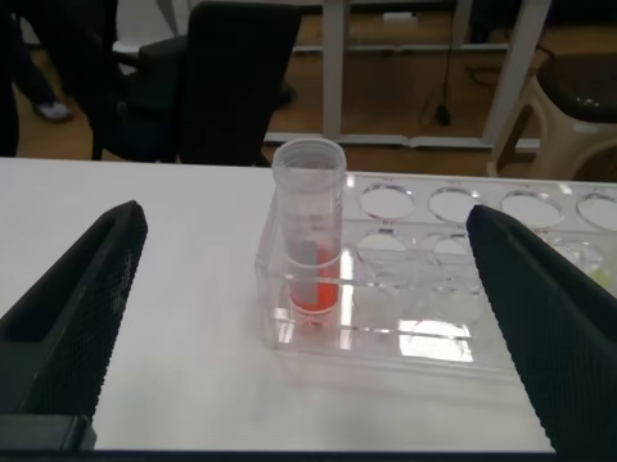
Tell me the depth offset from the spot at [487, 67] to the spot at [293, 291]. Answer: -189.7 cm
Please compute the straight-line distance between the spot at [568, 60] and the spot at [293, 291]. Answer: 113.7 cm
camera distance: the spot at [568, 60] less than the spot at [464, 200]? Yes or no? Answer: no
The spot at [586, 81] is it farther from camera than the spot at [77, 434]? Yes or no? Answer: yes
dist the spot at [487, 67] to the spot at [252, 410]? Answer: 228.4 cm
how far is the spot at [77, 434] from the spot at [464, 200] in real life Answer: 21.4 cm
